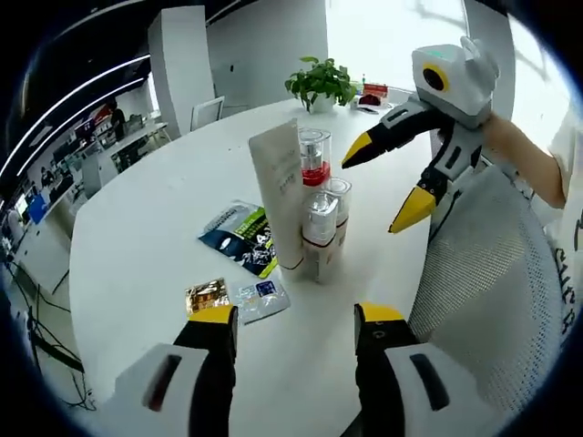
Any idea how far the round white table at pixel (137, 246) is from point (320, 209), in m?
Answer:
The distance is about 0.383 m.
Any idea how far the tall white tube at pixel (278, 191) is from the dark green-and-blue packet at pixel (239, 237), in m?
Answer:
The distance is about 0.179 m.
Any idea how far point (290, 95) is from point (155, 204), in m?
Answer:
The distance is about 2.660 m.
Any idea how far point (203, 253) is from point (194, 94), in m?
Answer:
The distance is about 2.927 m.
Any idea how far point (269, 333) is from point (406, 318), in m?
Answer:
The distance is about 0.168 m.
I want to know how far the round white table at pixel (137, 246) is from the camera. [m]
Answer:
The depth is 0.297 m.
